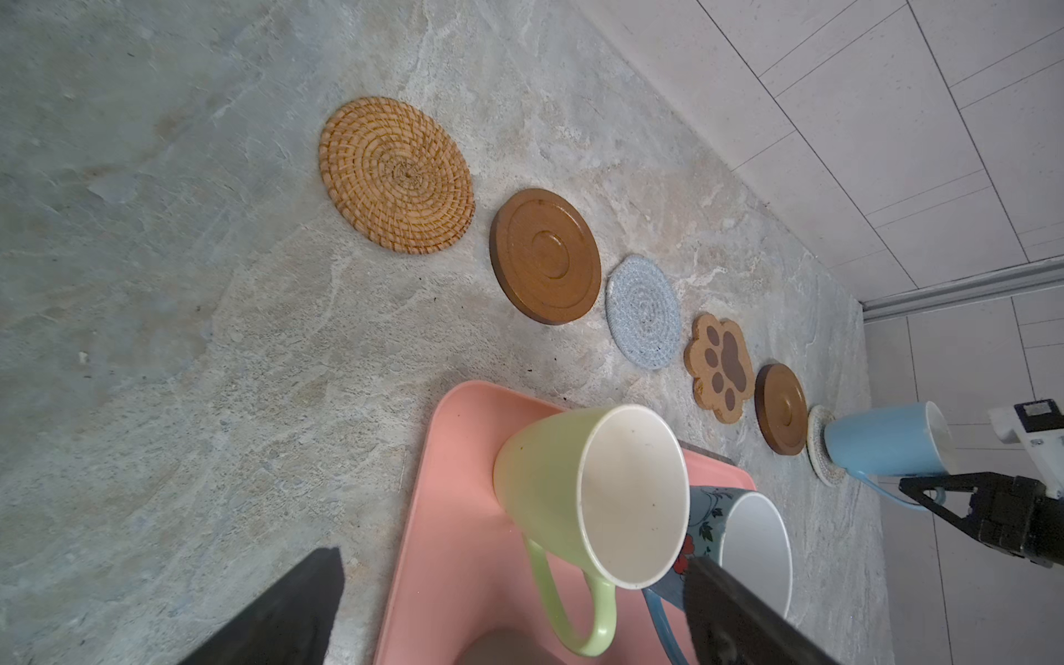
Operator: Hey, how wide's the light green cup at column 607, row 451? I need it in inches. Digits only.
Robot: 4.1
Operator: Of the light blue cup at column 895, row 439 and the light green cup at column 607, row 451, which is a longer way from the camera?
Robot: light blue cup
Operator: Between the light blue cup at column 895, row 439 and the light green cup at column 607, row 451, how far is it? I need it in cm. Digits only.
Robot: 48.6
